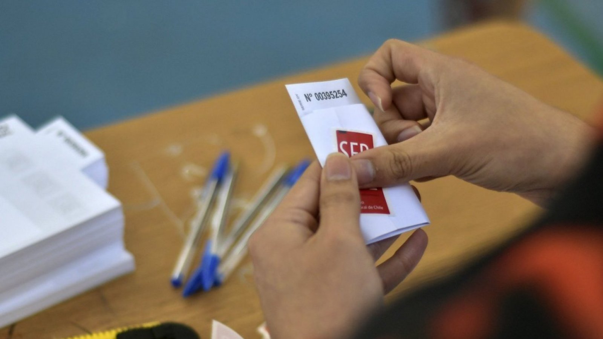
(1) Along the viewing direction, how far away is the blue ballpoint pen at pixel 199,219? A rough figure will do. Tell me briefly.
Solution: The depth is 31 inches.
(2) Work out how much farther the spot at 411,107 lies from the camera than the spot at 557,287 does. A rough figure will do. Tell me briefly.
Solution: Around 15 inches deeper.
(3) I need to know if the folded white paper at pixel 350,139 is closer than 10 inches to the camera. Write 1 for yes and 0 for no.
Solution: 0
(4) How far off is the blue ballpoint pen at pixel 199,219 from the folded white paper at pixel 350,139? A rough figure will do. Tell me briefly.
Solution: Estimated: 8 inches.
